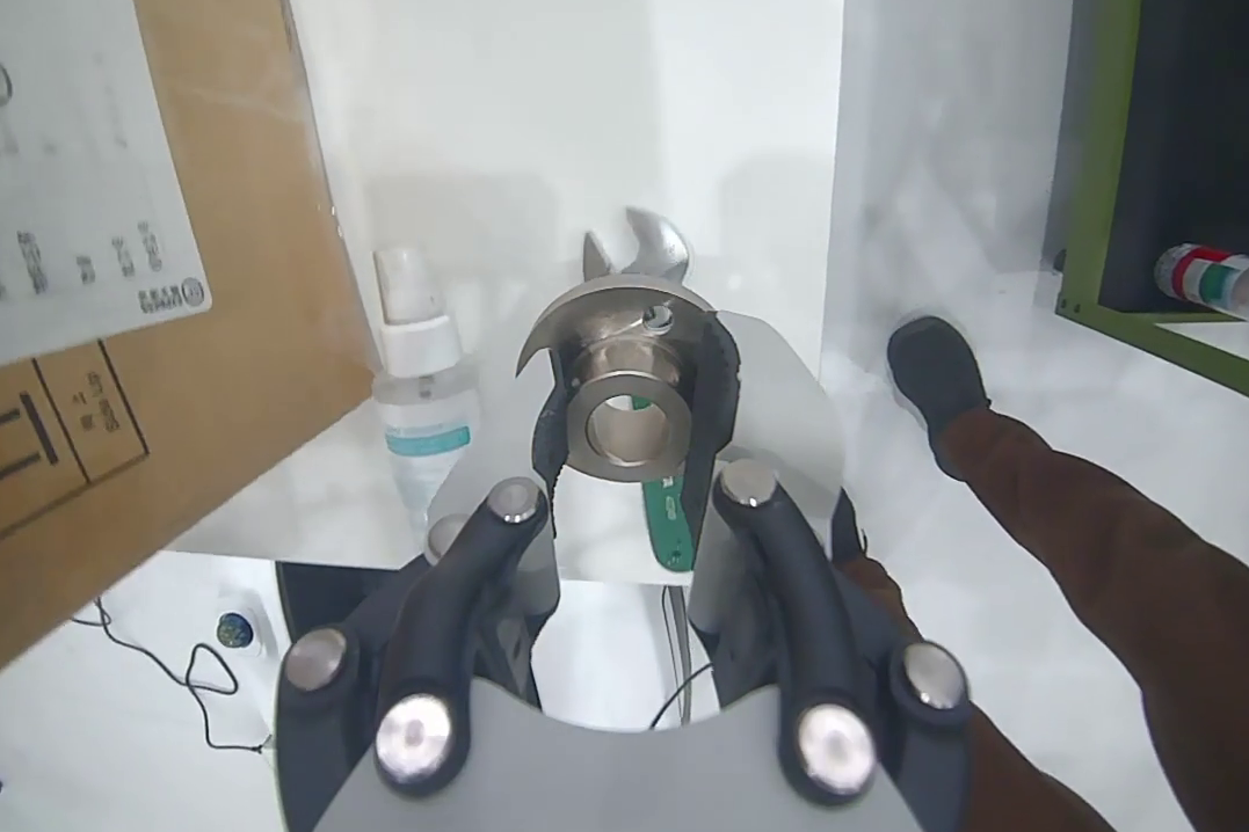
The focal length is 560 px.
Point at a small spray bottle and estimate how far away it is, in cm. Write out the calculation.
Pixel: (423, 394)
Endpoints: (372, 394), (472, 368)
Span in pixels = √((472 − 372)² + (394 − 368)²) = 103 px
True span ≈ 3.6 cm
Depth = focal length × true span ÷ span in pixels = 560 × 3.6 ÷ 103 = 19.6 cm
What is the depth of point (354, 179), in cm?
20.9
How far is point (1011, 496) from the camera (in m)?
0.617
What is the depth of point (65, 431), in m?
0.112
